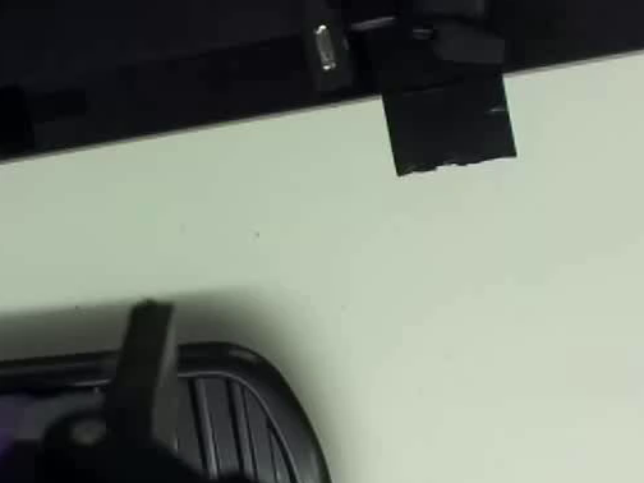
A string stretched from pixel [101, 35] to pixel [101, 302] would measure 13.2 centimetres.
Measured from the camera, pixel [64, 185] is 43.0 centimetres away.
Seen from the camera, pixel [210, 47] lies at a depth of 44.9 centimetres.
In this image, the depth of pixel [133, 239] is roughly 43.1 centimetres.
Pixel [101, 35] sits 45.4 centimetres from the camera.
